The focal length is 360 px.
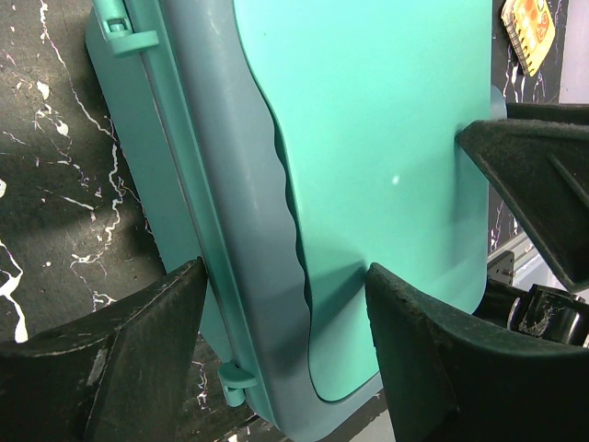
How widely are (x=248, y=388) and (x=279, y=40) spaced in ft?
0.42

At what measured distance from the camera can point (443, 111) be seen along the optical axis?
15.7 centimetres

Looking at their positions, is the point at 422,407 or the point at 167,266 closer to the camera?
the point at 422,407

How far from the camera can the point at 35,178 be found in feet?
0.67

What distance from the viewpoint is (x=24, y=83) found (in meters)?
0.19

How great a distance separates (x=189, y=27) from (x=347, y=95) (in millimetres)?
56

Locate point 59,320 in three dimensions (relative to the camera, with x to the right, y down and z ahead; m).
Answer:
(-0.146, 0.062, 0.228)

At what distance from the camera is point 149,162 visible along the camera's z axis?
0.515ft

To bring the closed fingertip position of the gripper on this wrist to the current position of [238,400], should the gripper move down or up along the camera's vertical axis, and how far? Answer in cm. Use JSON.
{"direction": "down", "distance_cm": 5.3}

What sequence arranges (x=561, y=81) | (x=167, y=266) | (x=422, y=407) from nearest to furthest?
(x=422, y=407)
(x=167, y=266)
(x=561, y=81)

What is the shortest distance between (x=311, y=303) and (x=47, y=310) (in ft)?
0.60

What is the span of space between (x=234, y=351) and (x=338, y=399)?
0.172 feet

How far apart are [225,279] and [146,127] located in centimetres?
6.7

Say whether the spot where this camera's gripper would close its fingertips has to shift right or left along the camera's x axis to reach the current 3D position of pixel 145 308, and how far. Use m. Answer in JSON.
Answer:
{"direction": "left", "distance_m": 0.035}

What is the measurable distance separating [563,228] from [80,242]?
0.845 ft

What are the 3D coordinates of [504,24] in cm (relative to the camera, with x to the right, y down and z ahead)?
(25.7, -23.6, 42.2)

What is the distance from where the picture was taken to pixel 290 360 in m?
0.13

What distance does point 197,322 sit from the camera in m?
0.14

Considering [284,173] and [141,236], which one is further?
[141,236]

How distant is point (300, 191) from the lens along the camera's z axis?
0.12 meters

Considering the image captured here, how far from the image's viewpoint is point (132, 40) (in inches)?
3.92

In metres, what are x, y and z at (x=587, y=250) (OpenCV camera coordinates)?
(0.122, 0.011, 0.145)

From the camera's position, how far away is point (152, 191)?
174mm

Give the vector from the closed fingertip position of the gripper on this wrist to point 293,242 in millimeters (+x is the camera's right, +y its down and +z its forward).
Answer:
(4, -12, -26)

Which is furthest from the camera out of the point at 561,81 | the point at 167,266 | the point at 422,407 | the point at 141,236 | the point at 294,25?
the point at 561,81

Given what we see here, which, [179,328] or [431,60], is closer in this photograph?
[179,328]

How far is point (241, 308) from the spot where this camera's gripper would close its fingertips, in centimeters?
3.0
